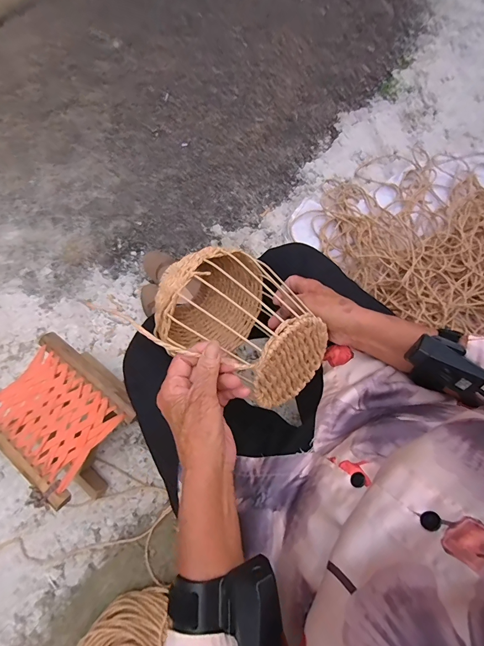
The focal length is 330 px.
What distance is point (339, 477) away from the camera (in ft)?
0.94

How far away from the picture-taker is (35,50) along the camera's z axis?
1451 mm

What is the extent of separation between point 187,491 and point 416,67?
5.715ft

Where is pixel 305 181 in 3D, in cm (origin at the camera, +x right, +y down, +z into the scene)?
(20.9, -46.7, 109.5)

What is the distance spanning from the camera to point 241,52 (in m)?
1.36

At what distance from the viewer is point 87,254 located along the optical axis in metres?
1.01

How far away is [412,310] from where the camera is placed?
0.83 meters

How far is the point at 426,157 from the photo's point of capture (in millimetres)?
1110

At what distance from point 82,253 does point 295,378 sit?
0.88 m

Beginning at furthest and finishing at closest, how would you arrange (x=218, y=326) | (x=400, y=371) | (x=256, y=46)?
(x=256, y=46) > (x=218, y=326) > (x=400, y=371)

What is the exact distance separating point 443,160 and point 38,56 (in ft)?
5.58

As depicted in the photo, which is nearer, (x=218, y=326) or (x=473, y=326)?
(x=218, y=326)

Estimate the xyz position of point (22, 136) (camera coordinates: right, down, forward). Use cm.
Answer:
(-80.7, -68.5, 121.6)

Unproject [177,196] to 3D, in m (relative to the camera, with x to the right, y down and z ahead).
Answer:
(-0.211, -0.411, 1.074)

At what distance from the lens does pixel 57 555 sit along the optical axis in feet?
2.39

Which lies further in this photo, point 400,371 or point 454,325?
point 454,325

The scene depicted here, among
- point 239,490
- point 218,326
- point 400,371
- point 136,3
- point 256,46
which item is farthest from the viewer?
point 136,3

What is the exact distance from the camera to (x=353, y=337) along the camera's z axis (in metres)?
0.40

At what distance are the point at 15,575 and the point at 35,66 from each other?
72.20 inches

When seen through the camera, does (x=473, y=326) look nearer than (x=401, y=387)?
No

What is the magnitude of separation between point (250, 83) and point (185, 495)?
149.4cm

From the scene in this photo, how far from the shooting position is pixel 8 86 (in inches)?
54.23

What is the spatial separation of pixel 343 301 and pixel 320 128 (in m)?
1.07
